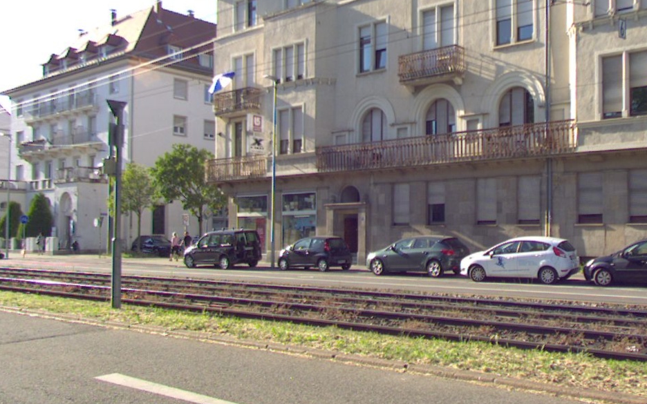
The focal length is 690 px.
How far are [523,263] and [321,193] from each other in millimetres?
15023

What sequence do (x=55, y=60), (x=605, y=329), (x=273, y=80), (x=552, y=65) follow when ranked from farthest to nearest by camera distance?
(x=55, y=60) → (x=273, y=80) → (x=552, y=65) → (x=605, y=329)

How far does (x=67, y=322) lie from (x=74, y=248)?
4773cm

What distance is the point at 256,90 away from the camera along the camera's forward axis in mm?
38670

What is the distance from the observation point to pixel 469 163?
28314mm

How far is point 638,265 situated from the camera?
1935cm

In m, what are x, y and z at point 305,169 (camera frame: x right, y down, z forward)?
(-0.84, -1.57, 34.77)

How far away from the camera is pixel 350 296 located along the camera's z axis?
52.6 feet

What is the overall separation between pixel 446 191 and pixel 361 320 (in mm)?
18624

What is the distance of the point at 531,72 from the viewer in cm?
2682

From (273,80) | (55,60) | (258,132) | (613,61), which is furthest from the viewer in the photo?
(55,60)

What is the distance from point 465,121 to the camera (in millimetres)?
28920

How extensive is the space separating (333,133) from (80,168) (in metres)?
30.4

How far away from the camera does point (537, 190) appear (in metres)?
26.7

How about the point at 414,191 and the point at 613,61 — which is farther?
the point at 414,191

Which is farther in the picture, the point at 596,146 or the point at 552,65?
the point at 552,65

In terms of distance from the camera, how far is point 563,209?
84.3ft

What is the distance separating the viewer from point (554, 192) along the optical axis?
25984 mm

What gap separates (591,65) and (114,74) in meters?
46.8

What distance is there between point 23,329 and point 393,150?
22.6m

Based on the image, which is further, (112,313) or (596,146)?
(596,146)

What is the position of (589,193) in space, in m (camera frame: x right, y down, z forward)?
(10.06, -0.31, 25.15)

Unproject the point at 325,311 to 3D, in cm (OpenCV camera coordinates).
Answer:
(6, 192, 1245)
